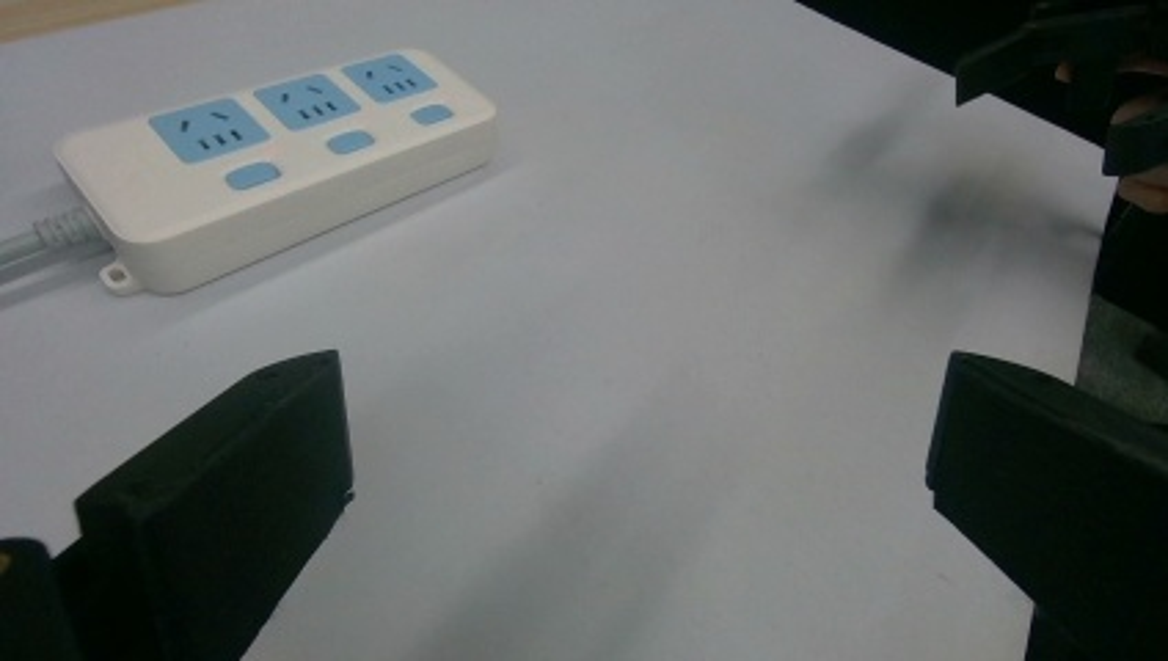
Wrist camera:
[request] In the real world, how long is the power strip, in centimeters?
[reply] ~16.7 centimetres
[request] what is distance of the power strip to the camera
I need it in centimeters.
[reply] ~24.1 centimetres
